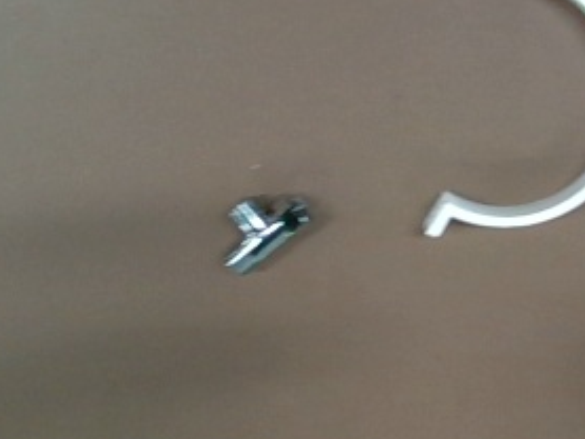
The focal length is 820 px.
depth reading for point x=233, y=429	0.57 m
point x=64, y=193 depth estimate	0.55 m
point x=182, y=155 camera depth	0.53 m
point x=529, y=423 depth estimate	0.54 m
